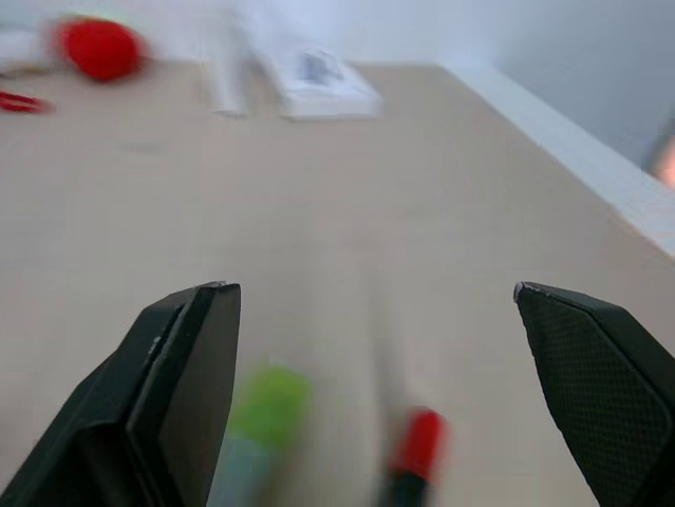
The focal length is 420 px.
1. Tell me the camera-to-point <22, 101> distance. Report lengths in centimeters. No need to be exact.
It's roughly 41 centimetres from the lens.
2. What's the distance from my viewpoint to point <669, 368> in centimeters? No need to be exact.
6 centimetres.
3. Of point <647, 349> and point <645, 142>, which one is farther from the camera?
Point <645, 142> lies farther out.
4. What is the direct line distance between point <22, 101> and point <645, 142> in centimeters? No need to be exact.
Approximately 104 centimetres.
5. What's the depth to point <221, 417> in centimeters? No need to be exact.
About 8 centimetres.
